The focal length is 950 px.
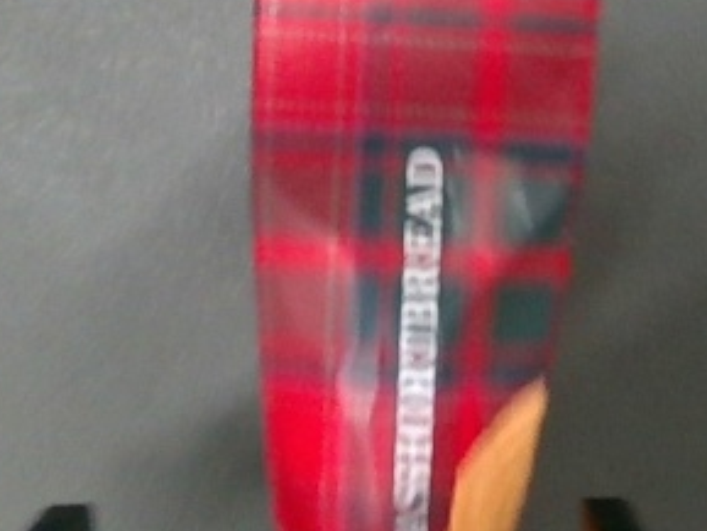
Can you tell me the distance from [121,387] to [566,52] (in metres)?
0.142

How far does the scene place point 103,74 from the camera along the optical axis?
0.205m

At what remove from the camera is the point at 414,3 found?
0.107 meters

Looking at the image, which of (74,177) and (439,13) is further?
(74,177)

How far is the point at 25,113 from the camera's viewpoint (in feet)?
0.678

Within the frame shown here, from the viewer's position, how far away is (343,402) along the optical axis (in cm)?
11.8

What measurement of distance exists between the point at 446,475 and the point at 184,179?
111 millimetres

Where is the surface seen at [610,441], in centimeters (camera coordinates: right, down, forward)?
(5.9, 4.0, 21.8)

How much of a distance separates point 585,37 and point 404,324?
0.041m

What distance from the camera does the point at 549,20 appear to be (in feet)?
0.356

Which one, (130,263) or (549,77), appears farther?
(130,263)

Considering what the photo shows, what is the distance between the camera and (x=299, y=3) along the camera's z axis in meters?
0.109

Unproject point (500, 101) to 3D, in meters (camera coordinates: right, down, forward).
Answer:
(0.017, -0.019, 0.110)

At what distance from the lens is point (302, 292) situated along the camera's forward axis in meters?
0.118

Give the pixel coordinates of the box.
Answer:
(419, 346)

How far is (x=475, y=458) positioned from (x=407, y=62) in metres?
0.050

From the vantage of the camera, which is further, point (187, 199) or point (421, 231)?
point (187, 199)

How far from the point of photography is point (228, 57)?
20.4 centimetres
